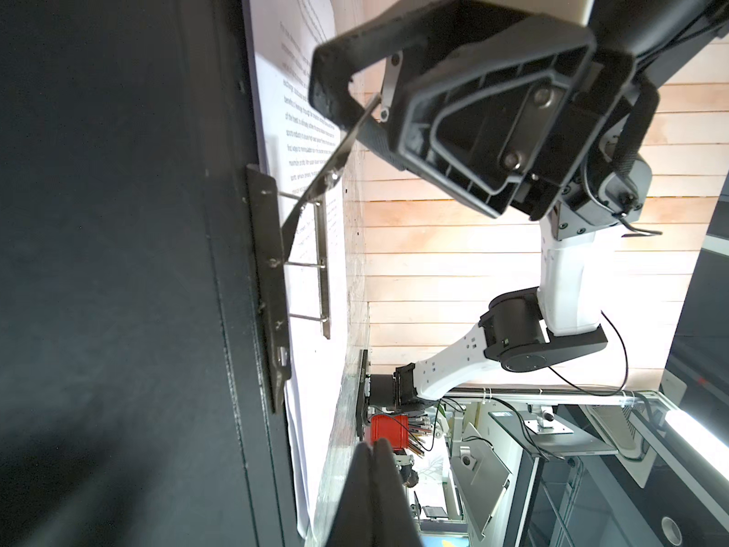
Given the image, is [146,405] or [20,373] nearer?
[20,373]

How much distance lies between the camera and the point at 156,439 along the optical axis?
0.221ft

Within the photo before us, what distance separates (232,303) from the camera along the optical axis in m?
0.101

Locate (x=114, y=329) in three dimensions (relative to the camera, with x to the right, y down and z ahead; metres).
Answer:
(-0.046, 0.010, 0.058)

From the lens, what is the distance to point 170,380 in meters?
0.072

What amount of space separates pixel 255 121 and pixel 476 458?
1.179m

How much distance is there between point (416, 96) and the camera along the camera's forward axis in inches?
3.08

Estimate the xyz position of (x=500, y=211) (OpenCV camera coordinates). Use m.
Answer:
(0.060, -0.025, 0.134)

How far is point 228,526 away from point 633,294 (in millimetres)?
1145

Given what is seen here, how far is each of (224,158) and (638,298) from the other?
116.3 cm

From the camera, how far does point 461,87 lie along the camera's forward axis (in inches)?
3.53

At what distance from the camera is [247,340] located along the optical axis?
11.1 cm

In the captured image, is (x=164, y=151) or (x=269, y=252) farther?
(x=269, y=252)

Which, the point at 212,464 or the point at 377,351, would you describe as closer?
the point at 212,464

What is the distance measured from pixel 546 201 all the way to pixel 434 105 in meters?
0.086

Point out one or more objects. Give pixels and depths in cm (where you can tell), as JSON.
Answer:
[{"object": "clip bar", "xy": [324, 270], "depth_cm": 13.9}, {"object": "thin clip lever", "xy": [321, 175]}]

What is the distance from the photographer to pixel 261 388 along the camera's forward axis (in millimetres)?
123

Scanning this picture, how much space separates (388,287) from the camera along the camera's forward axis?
919mm
